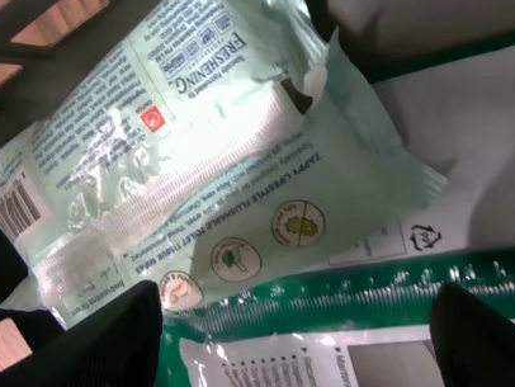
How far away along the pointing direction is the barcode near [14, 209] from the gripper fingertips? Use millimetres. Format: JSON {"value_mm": 27}
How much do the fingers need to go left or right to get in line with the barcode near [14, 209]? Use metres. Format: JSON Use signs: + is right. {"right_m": -0.078}
